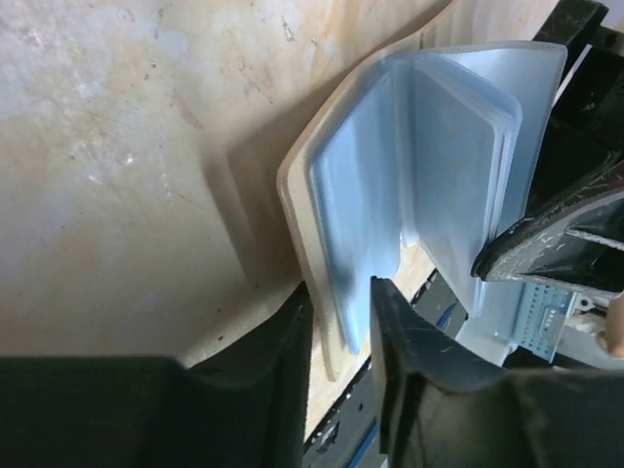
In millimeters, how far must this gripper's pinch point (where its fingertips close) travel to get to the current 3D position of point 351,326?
22

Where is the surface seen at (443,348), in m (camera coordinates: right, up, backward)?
(0.028, -0.024, -0.088)

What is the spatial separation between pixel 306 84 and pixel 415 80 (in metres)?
0.04

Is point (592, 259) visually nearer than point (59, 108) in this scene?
No

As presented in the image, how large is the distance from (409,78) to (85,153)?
0.10 m

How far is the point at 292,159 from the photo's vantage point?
0.12 metres

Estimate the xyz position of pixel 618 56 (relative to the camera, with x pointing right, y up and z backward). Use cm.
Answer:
(14.2, 8.3, -18.2)

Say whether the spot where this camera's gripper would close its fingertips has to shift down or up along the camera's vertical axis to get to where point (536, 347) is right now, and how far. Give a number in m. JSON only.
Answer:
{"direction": "down", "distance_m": 0.208}

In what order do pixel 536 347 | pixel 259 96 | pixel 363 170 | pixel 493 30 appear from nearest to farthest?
pixel 259 96, pixel 363 170, pixel 493 30, pixel 536 347

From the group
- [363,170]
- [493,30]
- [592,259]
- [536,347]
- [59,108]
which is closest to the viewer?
[59,108]

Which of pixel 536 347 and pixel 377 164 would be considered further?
pixel 536 347

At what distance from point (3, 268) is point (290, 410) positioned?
6.2 centimetres

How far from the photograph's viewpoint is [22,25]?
71 millimetres

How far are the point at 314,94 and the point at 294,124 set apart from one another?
1.2 cm

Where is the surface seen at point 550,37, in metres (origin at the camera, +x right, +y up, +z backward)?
(0.111, 0.091, -0.185)

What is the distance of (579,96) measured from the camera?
0.20 metres

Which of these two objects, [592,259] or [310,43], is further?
[592,259]

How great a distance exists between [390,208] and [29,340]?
12.3cm

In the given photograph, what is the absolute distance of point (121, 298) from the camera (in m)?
0.10

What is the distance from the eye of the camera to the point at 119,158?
8.9cm

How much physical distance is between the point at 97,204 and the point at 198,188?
0.03 m

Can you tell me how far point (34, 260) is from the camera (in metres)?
0.08

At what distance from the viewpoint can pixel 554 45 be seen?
0.14 metres

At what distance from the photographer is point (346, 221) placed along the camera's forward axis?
5.43 inches

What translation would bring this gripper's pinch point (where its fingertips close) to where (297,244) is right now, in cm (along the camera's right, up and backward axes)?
(-1.7, 1.6, 2.1)

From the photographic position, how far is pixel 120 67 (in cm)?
8.4

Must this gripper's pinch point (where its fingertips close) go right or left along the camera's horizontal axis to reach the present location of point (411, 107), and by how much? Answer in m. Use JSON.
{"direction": "right", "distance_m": 0.023}
